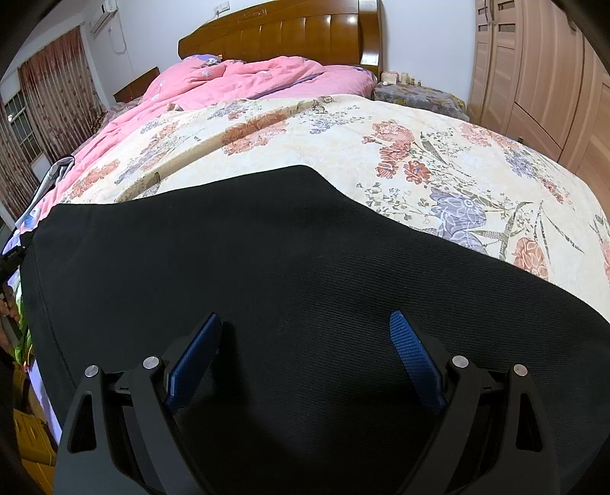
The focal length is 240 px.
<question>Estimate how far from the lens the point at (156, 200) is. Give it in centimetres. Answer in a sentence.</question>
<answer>The point at (156, 200) has a depth from the camera of 18.6 cm.</answer>
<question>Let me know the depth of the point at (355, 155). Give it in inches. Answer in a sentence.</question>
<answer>The point at (355, 155) sits 8.8 in from the camera.</answer>
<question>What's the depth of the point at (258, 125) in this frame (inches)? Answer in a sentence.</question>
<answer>The distance between the lens and the point at (258, 125) is 11.5 in.</answer>
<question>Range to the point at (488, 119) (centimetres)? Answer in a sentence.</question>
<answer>The point at (488, 119) appears at a camera distance of 73.2 cm.</answer>
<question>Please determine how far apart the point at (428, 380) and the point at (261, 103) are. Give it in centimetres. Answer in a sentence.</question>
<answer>The estimated distance from the point at (261, 103) to the point at (428, 380) is 47.3 cm.</answer>
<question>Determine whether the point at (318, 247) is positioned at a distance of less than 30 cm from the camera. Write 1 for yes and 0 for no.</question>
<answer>1</answer>
